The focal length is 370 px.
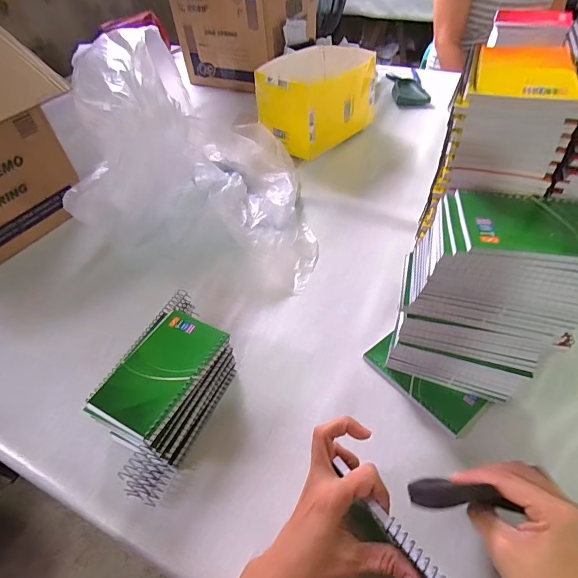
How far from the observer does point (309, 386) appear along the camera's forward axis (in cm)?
43.8

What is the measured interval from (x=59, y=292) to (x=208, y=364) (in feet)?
1.049

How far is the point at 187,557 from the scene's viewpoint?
32.8 cm

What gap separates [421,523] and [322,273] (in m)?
0.332

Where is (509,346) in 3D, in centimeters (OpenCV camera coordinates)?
(21.4, 5.6, 36.0)

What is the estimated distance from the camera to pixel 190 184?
0.541 metres

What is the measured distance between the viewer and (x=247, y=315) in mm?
510

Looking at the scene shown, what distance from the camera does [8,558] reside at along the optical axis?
3.310ft

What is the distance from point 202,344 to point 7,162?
43.6cm

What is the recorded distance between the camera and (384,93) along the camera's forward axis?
36.95 inches

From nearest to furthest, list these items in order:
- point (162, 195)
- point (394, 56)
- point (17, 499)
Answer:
point (162, 195) < point (17, 499) < point (394, 56)

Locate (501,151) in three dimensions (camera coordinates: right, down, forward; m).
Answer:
(0.183, -0.118, 0.320)

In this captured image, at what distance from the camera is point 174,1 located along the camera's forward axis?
911mm

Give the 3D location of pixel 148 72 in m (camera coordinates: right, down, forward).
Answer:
(-0.179, -0.275, 0.470)

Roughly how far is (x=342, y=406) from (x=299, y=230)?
29.0 centimetres

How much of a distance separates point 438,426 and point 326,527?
181 mm

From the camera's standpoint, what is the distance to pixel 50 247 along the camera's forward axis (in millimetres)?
634

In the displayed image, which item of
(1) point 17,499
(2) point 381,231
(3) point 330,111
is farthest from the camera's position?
(1) point 17,499

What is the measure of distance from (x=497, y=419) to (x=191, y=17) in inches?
42.19

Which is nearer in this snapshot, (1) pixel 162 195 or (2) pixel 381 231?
(1) pixel 162 195

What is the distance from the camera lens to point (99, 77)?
438mm

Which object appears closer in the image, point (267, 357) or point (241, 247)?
point (267, 357)

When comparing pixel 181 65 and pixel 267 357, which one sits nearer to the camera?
pixel 267 357
